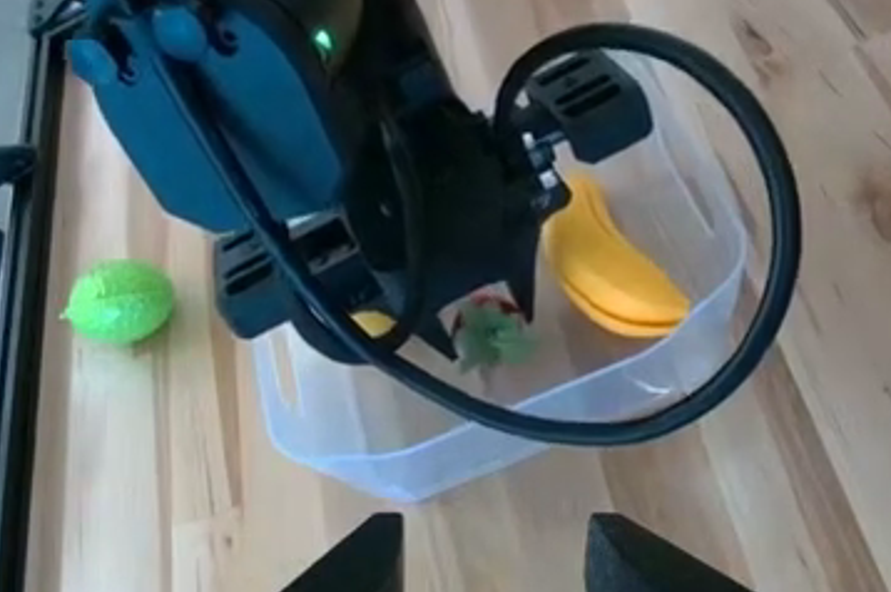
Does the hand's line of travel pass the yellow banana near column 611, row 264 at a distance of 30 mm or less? no
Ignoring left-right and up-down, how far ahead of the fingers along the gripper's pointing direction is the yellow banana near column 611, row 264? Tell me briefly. 251 mm from the fingertips.
